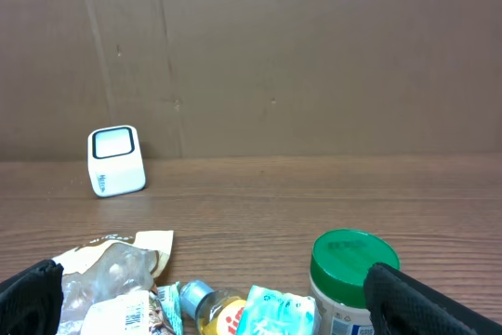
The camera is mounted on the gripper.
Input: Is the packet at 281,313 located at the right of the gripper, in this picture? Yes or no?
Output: yes
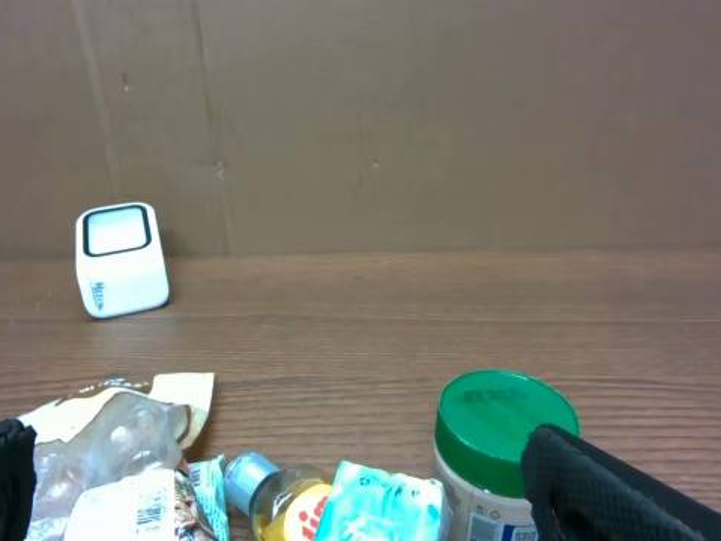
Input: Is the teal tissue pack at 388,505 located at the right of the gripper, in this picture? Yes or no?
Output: yes
